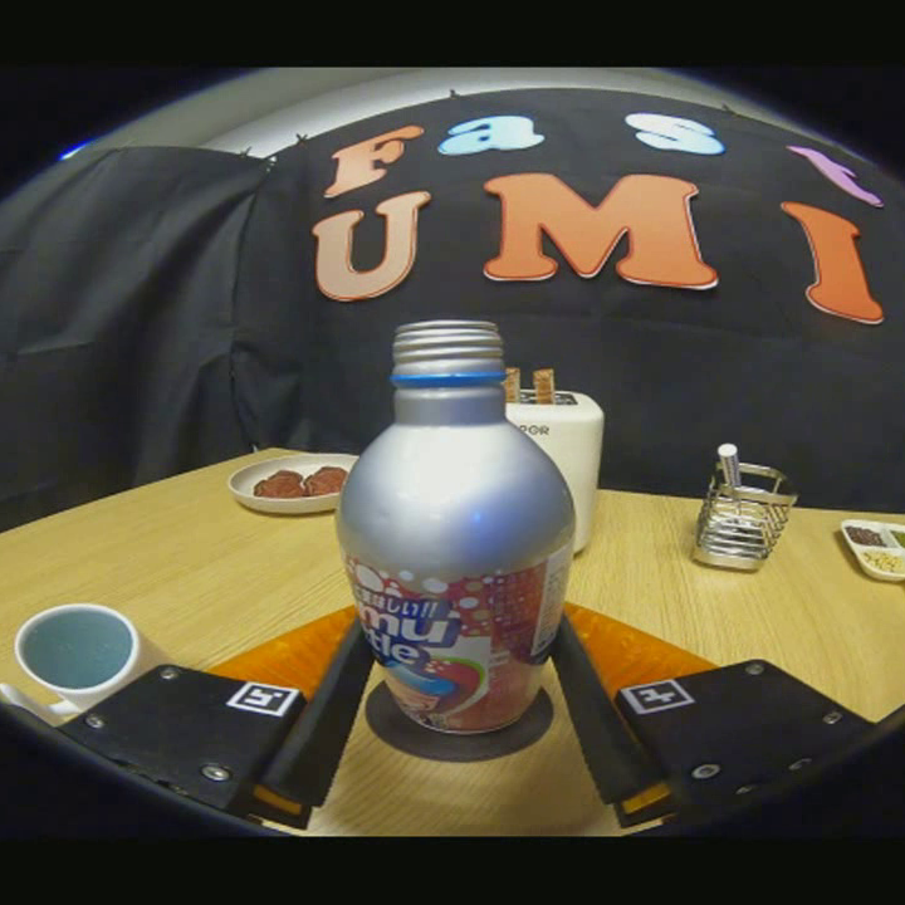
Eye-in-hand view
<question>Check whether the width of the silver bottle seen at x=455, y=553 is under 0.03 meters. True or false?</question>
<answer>False.</answer>
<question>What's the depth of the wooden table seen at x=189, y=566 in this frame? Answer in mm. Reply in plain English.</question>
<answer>In this image, the depth of the wooden table seen at x=189, y=566 is roughly 332 millimeters.</answer>
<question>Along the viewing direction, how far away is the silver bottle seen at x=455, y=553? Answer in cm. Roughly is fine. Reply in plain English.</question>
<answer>From the lens, the silver bottle seen at x=455, y=553 is about 9 centimeters away.</answer>
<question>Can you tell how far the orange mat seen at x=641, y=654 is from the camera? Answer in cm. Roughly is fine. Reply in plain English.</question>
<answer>From where the picture was taken, the orange mat seen at x=641, y=654 is about 10 centimeters away.</answer>
